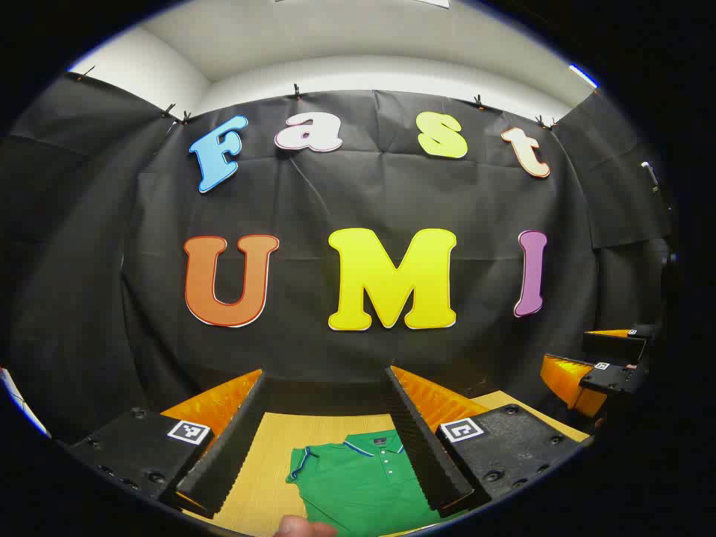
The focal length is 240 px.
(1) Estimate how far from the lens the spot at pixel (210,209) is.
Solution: Close to 24.0 in.
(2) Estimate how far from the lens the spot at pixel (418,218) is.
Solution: Close to 24.9 in.
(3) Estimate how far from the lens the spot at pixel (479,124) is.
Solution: Close to 29.1 in.
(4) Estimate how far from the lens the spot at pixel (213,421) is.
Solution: Close to 2.7 in.
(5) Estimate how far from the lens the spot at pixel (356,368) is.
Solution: Close to 22.1 in.
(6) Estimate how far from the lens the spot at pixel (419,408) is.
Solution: Close to 3.8 in.
